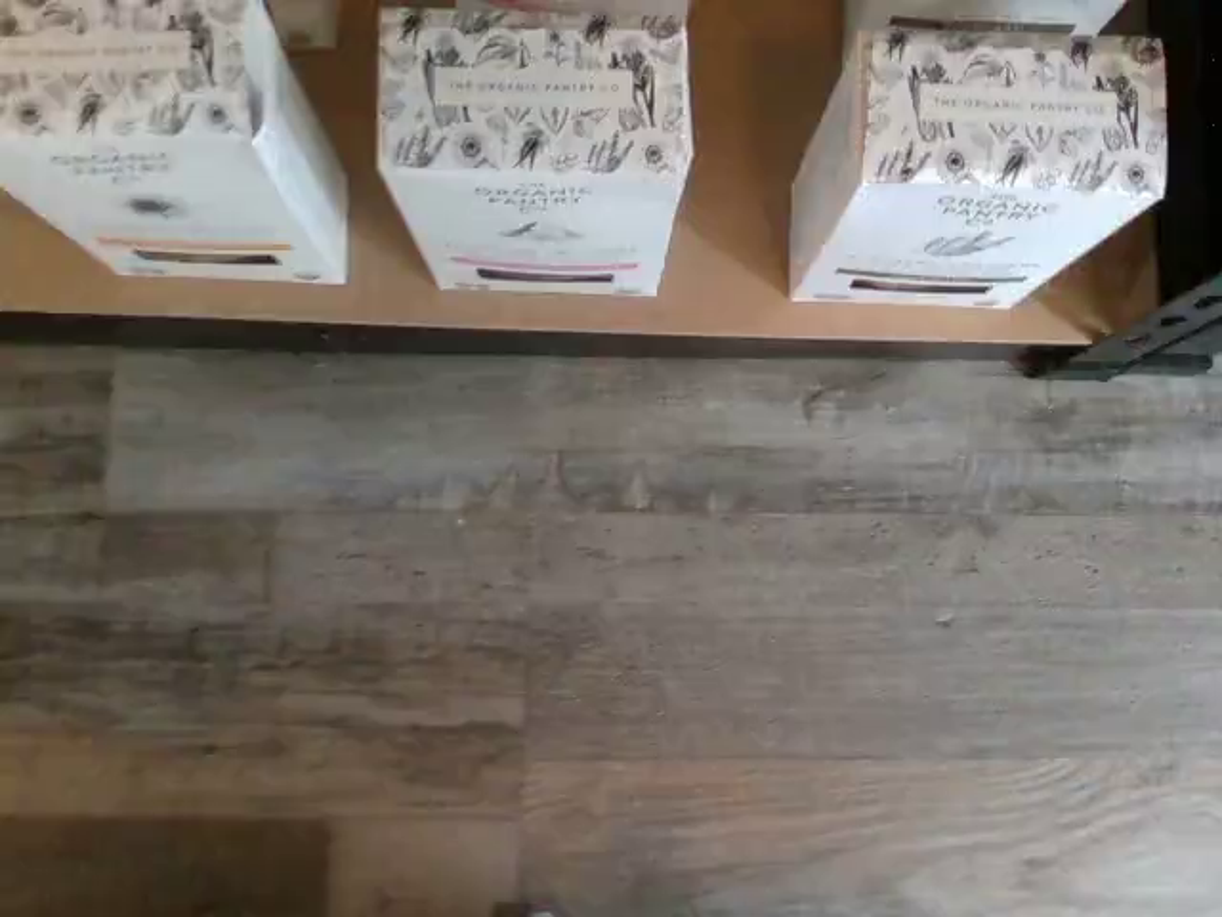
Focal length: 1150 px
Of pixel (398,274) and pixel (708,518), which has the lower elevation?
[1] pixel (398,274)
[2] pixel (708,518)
[2] pixel (708,518)
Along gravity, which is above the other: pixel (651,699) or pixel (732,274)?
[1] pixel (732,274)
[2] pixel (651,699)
[1] pixel (732,274)
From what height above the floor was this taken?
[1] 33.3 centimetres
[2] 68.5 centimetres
[2] 68.5 centimetres
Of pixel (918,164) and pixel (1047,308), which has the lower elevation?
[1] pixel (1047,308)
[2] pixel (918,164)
[1] pixel (1047,308)
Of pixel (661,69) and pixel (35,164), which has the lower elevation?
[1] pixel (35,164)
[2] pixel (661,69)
[1] pixel (35,164)
